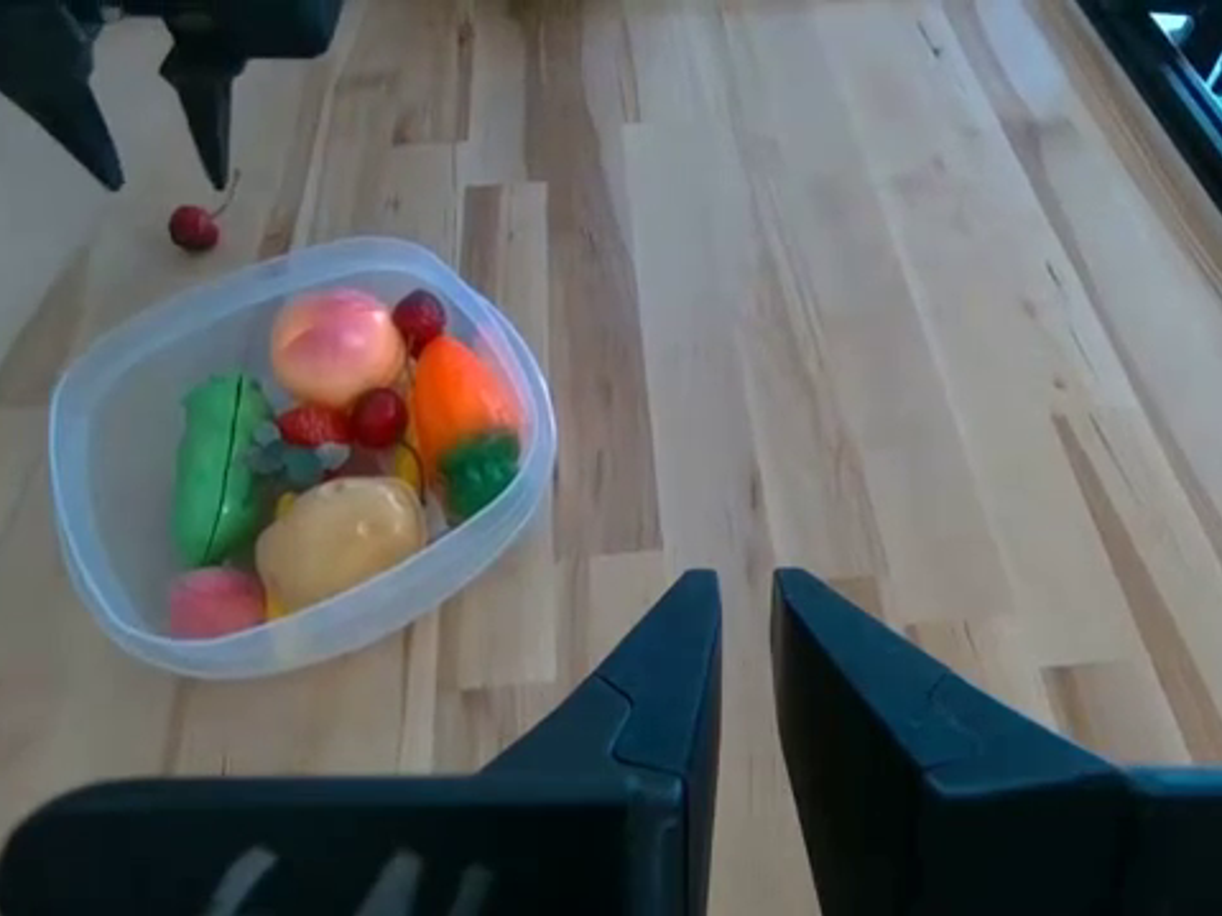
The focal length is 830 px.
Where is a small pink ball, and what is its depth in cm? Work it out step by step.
Location: (215, 595)
Endpoints: (169, 603), (264, 603)
Size in the image = 264 − 169 = 95 px
Real size ≈ 3.2 cm
Depth = focal length × real size / size in the image = 830 × 3.2 / 95 = 28.0 cm
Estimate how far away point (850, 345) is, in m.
0.393
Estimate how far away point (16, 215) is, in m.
0.440
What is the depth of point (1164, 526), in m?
0.340
